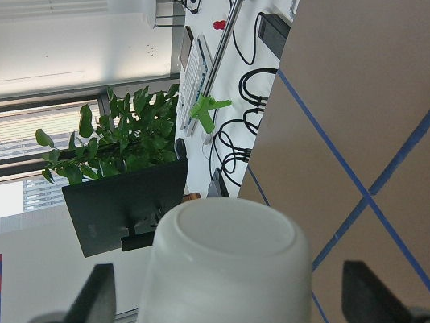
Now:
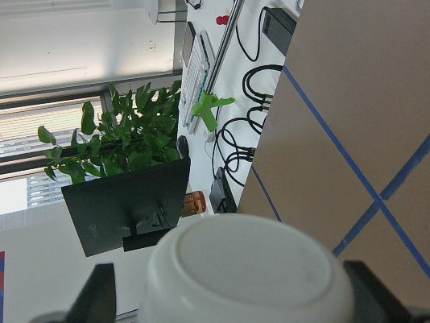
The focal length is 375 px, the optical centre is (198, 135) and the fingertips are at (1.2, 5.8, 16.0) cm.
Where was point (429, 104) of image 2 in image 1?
[413, 103]
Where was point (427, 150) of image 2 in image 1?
[411, 146]
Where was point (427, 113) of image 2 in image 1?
[411, 112]
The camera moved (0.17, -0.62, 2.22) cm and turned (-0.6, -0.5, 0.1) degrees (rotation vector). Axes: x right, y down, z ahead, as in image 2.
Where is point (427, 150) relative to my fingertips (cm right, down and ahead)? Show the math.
In image 1: (411, 146)
Lens distortion: small
Corrected for the turn = (411, 146) rotated by (0.6, 0.5, -0.1) degrees = (415, 142)
Parallax in x = 415 - 427 = -12 px
Pixels from centre = 415 - 198 = 217 px
Depth = (focal length × move right - pixels from centre × move ahead) / parallax = (375 × 0.17 - 217 × 2.22) / (-12) = (63.75 - 481.74) / (-12) = -417.99 / (-12) = 34.8 cm
Right of the camera = (x - centre x) × depth / focal length = (427 - 198) × 34.8 / 375 = 21.3 cm
Down from the camera = (y - centre y) × depth / focal length = (150 - 135) × 34.8 / 375 = 1.4 cm
From the fingertips = (right, down, depth) - fingertips = (21.3, 1.4, 34.8) - (1.2, 5.8, 16.0) = (20.1, -4.4, 18.8) cm
Between the fingers? no
